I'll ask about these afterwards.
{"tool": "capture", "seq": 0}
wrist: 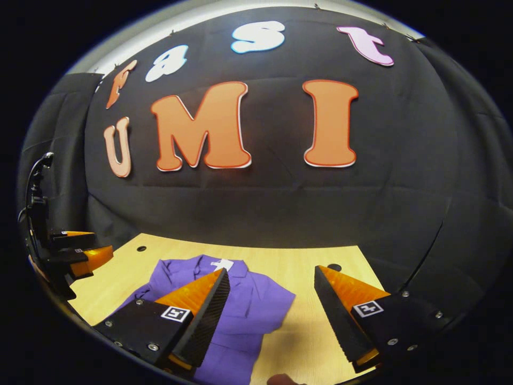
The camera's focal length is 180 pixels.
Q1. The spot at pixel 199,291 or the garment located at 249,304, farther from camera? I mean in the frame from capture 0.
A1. the garment located at 249,304

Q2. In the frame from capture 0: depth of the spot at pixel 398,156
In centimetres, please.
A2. 40.6 centimeters

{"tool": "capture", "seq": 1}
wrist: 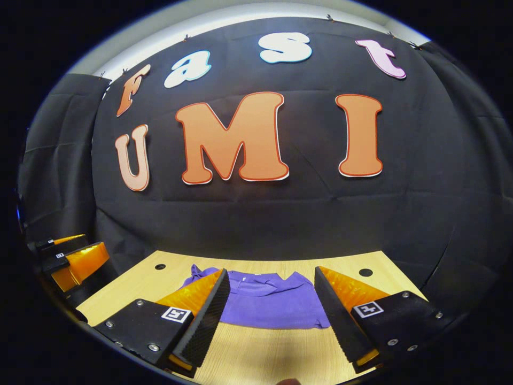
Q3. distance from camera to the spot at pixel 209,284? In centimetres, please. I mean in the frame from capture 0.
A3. 11.4 centimeters

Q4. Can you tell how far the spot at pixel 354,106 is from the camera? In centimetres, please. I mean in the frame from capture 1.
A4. 38.7 centimeters

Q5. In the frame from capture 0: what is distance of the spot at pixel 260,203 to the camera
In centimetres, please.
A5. 58.2 centimeters

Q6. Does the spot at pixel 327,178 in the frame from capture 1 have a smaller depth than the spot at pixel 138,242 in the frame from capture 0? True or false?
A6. true

